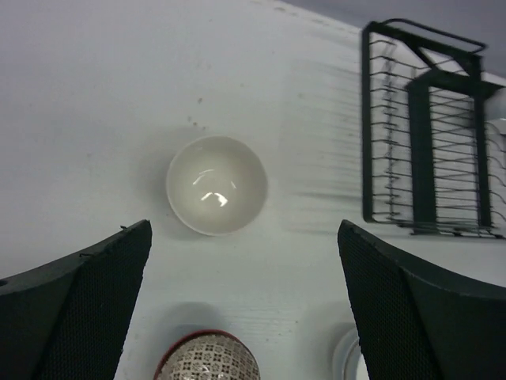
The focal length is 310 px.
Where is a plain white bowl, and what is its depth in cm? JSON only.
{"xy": [217, 177], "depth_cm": 42.7}
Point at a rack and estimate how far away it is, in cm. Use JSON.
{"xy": [415, 110], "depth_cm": 52.4}
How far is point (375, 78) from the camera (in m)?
0.536
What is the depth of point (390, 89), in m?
0.541
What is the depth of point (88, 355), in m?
0.095
